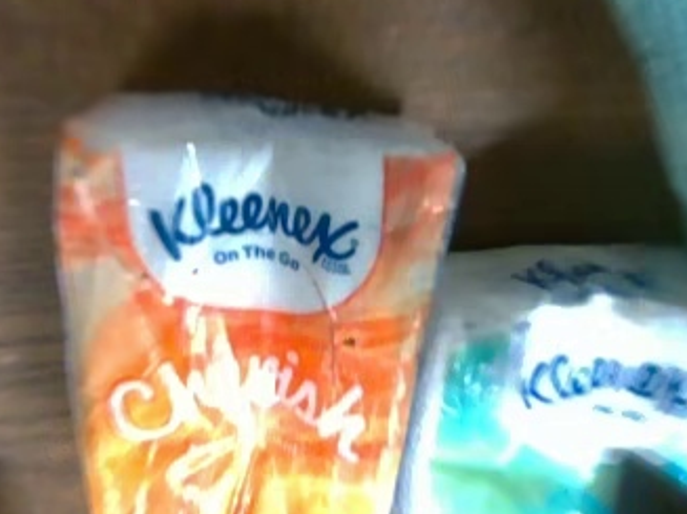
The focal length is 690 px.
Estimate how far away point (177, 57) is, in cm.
10.5
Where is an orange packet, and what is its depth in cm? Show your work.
Position in the image: (255, 212)
Edge pixels: (68, 326), (421, 338)
Apparent span = sqrt((421 - 68)**2 + (338 - 326)**2) = 353 px
Actual span ~ 4.9 cm
Distance = focal length * actual span / apparent span = 690 * 4.9 / 353 = 9.6 cm
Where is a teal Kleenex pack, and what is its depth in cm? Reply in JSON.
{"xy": [587, 334], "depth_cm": 9.8}
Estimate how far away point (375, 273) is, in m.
0.092
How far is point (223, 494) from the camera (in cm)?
10.6
